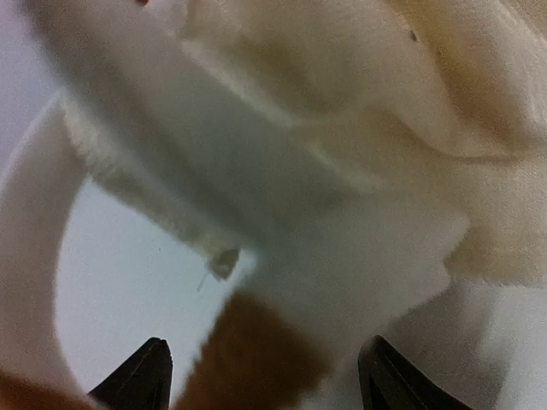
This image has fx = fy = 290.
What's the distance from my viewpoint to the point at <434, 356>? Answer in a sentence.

It's about 8.6 cm away.

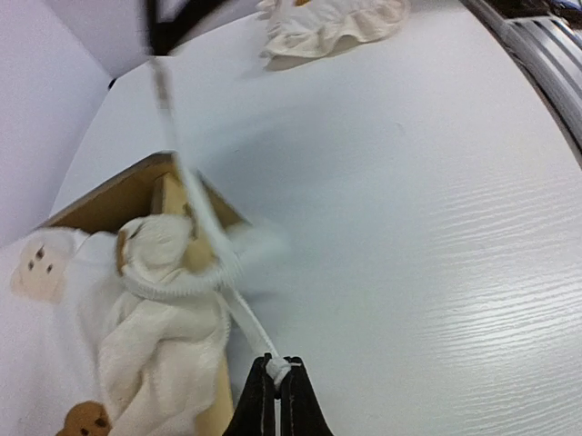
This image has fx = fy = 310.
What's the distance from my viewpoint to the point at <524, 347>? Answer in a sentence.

It's about 13.7 cm away.

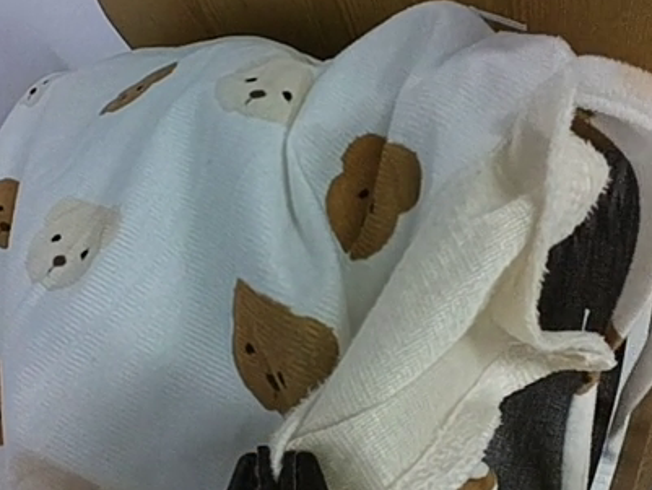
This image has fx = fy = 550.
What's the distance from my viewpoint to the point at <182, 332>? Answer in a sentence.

It's about 14.3 cm away.

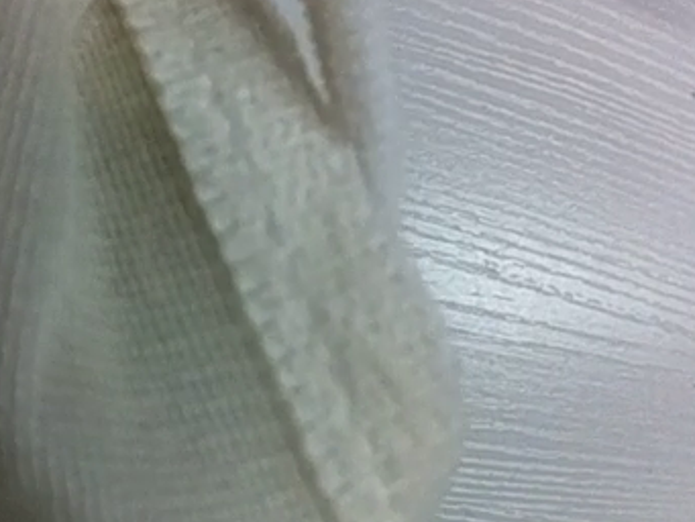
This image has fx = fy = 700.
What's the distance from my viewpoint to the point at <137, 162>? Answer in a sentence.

It's about 7.1 cm away.

